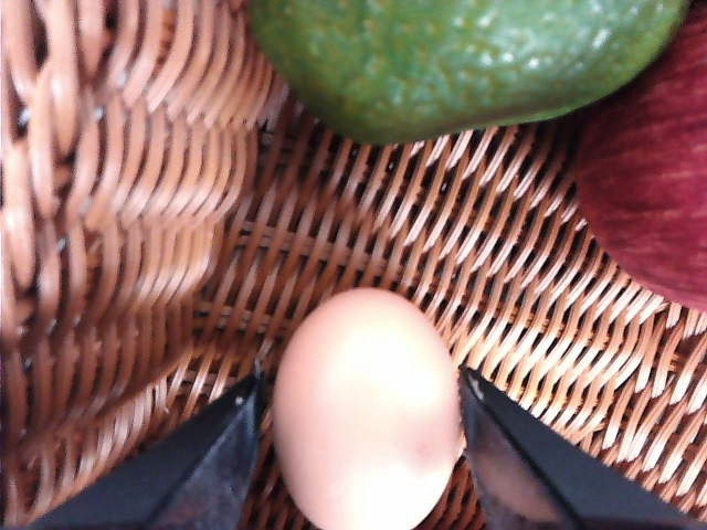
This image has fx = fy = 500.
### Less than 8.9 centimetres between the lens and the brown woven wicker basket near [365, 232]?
No.

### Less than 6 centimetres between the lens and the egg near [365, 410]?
No.

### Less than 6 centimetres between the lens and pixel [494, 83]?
No.

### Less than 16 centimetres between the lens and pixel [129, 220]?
Yes.

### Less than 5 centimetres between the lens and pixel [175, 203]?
No.

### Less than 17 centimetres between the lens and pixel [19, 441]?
Yes.

